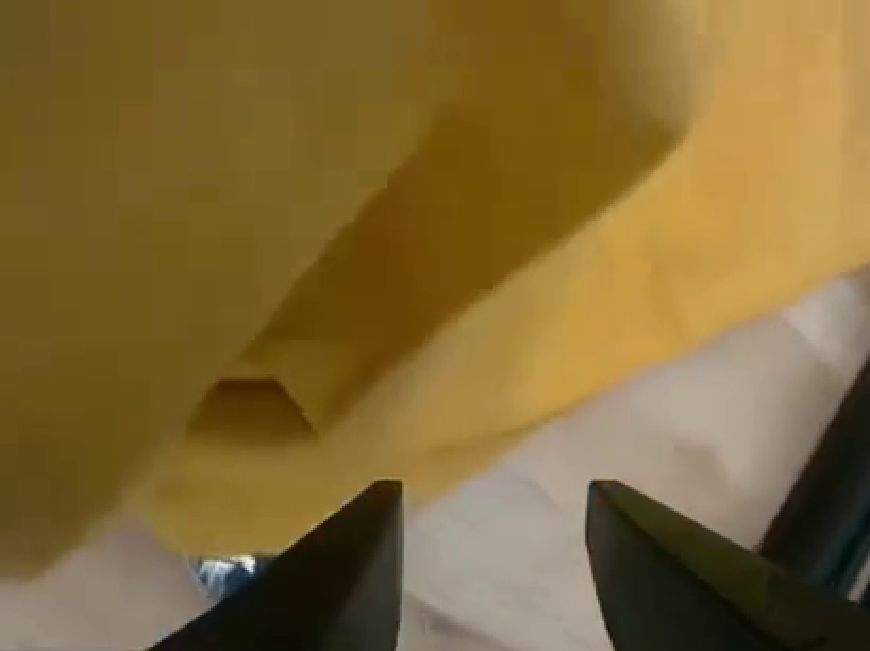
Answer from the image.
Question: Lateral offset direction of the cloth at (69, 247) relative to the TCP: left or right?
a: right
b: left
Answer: b: left

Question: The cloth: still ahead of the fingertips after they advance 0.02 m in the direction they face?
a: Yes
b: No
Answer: a: Yes

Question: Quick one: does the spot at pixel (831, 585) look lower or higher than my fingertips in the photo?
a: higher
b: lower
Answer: b: lower

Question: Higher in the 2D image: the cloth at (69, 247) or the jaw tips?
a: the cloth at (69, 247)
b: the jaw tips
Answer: a: the cloth at (69, 247)

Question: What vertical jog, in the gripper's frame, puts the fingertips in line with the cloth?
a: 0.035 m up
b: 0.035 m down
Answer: a: 0.035 m up

